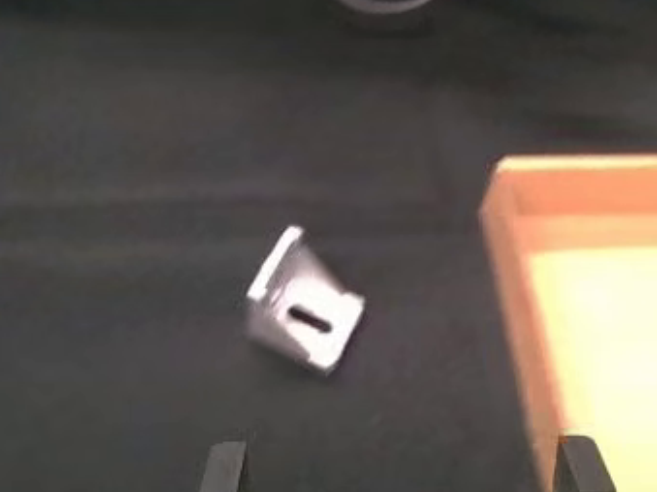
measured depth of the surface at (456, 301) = 35 cm
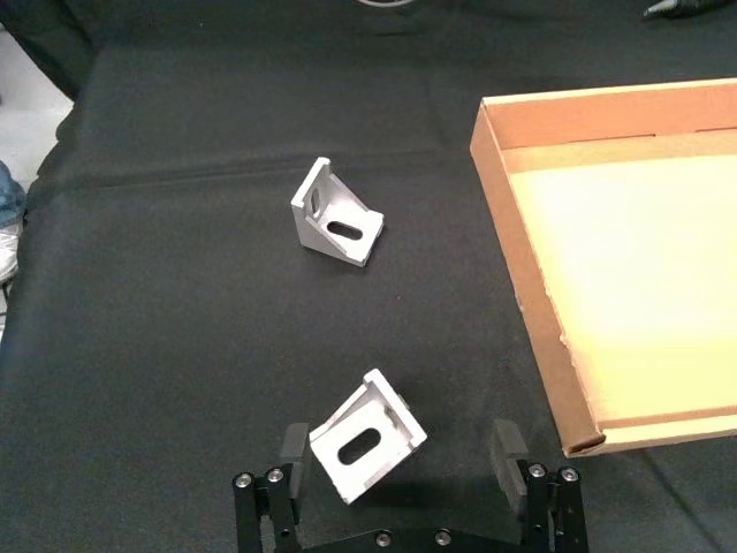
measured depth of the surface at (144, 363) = 23 cm
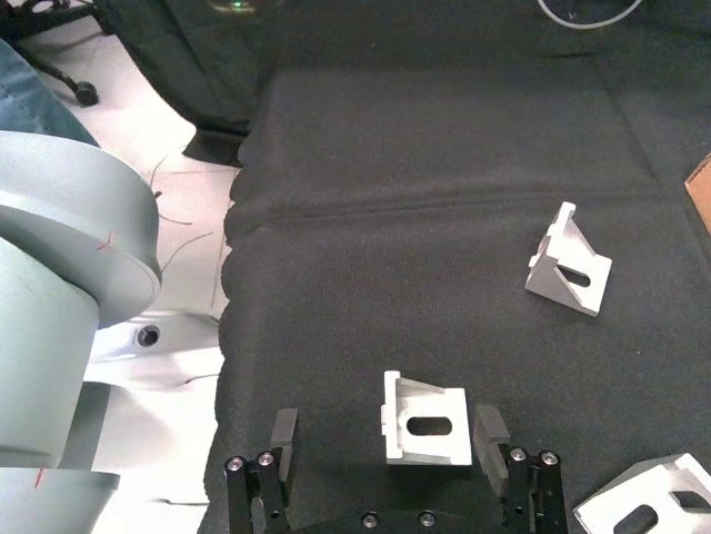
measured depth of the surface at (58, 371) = 27 cm
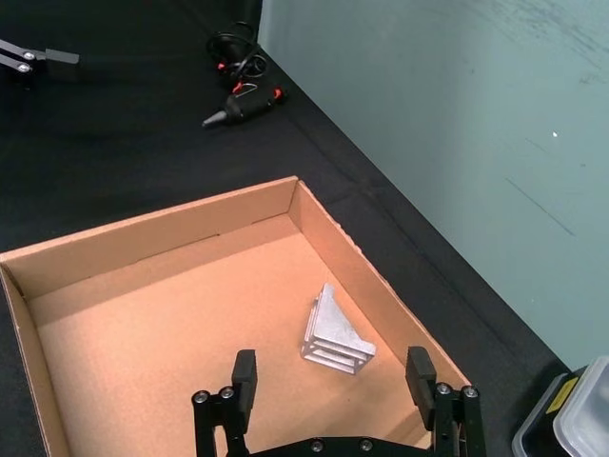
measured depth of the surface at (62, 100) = 35 cm
